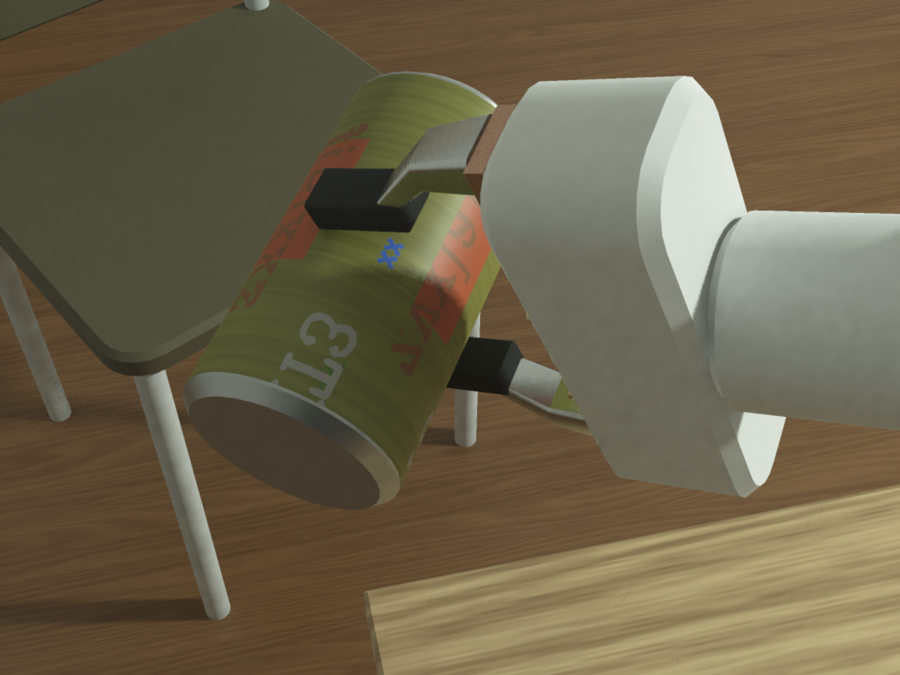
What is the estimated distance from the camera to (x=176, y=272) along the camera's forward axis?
104.9 cm

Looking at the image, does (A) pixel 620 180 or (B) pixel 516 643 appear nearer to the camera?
(A) pixel 620 180

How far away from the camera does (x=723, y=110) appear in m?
1.974

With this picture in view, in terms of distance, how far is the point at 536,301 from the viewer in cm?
27.3

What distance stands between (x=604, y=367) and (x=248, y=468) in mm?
115

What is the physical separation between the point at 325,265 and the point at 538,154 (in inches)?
3.20

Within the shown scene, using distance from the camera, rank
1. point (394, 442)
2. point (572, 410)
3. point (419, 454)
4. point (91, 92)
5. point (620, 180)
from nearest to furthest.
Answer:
1. point (620, 180)
2. point (394, 442)
3. point (572, 410)
4. point (91, 92)
5. point (419, 454)

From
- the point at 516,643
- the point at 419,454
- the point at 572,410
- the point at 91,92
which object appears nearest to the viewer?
the point at 572,410

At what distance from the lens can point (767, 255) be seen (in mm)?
263

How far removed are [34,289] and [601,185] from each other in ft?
5.158

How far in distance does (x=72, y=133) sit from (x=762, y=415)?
3.340ft

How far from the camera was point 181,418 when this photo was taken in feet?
4.985

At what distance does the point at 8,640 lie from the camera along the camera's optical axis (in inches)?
51.36

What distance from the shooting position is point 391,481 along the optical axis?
0.311 m

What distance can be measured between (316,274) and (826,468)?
50.45 inches

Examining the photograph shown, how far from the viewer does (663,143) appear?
0.243 metres

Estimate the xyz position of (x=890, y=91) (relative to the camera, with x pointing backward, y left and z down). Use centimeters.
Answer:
(-201.2, -77.0, -42.9)

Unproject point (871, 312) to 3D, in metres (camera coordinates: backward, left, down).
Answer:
(-0.248, -0.091, -0.005)

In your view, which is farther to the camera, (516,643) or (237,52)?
(237,52)

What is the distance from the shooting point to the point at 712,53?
6.854 ft

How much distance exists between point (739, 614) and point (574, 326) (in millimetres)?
396

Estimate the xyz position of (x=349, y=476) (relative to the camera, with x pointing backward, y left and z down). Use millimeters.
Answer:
(-312, 27, 38)
